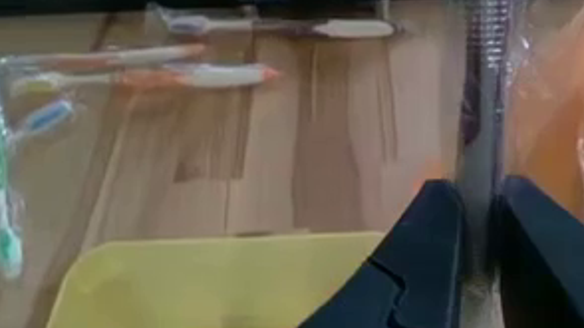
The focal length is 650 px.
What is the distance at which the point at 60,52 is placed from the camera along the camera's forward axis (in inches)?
20.54

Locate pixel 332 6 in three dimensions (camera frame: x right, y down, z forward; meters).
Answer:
(0.033, -0.125, 0.509)

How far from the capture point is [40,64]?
1.655 feet

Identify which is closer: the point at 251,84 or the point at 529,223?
the point at 529,223

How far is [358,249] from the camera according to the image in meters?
0.31

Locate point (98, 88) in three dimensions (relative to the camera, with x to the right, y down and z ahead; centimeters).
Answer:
(-13.4, -5.5, 48.9)

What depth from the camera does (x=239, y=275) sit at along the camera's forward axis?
33.3cm

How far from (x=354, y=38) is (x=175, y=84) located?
0.14 m

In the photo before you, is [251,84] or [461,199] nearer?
[461,199]

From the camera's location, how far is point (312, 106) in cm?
45.5

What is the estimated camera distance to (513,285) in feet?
0.27

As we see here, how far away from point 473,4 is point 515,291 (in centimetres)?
3.9

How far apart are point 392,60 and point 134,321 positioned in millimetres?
247

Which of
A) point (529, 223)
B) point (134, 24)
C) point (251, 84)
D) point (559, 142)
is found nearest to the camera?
point (529, 223)

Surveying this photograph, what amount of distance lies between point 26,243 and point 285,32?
0.22 m

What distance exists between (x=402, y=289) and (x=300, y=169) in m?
0.35

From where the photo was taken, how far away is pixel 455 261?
7.4 centimetres

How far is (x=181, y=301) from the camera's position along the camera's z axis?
1.142 ft

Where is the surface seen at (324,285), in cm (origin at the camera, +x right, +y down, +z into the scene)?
(1.8, 6.0, 33.5)

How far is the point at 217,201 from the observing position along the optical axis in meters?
0.42

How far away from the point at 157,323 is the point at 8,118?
203mm

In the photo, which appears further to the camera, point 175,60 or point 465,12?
point 175,60

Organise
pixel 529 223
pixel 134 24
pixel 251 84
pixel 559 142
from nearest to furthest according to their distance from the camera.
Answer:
pixel 529 223 < pixel 559 142 < pixel 251 84 < pixel 134 24
